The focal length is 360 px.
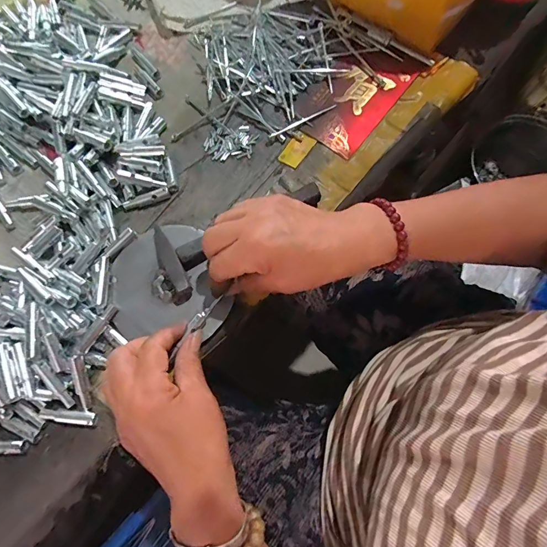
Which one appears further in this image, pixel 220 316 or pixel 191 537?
pixel 220 316

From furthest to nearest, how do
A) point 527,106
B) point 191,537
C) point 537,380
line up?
point 527,106, point 191,537, point 537,380

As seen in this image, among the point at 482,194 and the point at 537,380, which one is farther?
the point at 482,194

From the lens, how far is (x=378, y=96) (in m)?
0.42

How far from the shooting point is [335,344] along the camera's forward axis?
1.626 feet

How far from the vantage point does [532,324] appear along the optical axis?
29.7 cm

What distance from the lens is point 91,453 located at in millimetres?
327

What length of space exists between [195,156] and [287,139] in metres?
0.11

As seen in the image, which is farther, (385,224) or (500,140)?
(500,140)

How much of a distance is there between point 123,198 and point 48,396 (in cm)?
20.7

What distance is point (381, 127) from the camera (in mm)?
406

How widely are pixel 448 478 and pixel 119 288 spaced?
12.76 inches

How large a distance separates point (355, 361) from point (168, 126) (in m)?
0.38

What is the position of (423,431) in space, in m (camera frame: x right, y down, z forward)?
(0.120, 0.126, 0.288)

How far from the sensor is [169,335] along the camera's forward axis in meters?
0.31

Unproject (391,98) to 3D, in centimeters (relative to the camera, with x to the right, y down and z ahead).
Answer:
(13.8, -20.3, 41.6)

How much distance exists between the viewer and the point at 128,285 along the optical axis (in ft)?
1.19

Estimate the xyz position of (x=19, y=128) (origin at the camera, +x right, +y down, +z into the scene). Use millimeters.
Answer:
(-289, -165, 406)

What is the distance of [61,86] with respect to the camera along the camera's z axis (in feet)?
1.36

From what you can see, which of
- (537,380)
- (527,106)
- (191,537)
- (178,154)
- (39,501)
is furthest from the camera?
(527,106)

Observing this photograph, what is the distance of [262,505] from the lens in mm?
400

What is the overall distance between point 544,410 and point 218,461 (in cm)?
22.3

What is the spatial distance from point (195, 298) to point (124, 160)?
0.17 meters
